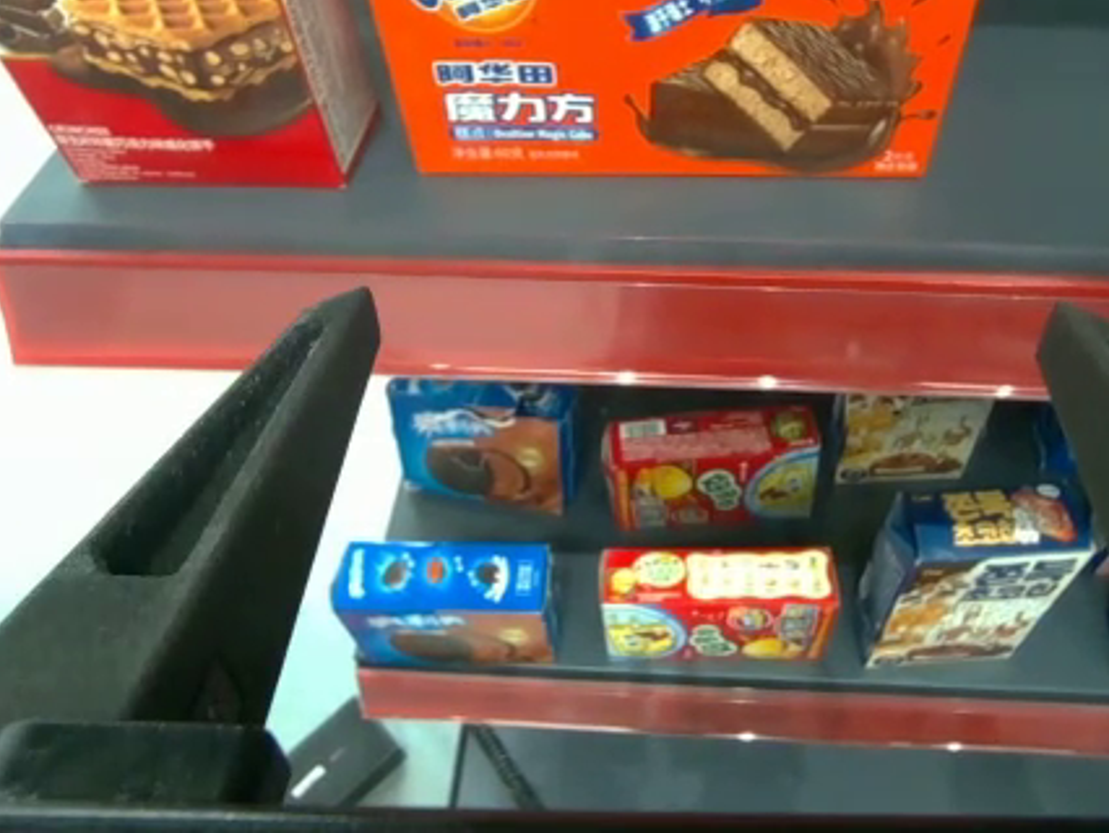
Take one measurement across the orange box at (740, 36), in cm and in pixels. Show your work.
Physical span ~ 16.7 cm
Endpoints: (383, 36), (964, 36)
Apparent span = 964 - 383 = 581 px
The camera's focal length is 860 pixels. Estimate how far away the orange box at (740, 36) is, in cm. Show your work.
Distance from the camera = focal length * physical span / apparent span = 860 * 16.7 / 581 = 24.7 cm
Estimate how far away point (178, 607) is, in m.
0.075
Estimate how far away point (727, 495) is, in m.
0.579
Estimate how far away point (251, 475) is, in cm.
9.0
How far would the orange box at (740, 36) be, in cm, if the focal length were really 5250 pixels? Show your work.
Distance from the camera = focal length * physical span / apparent span = 5250 * 16.7 / 581 = 150.9 cm
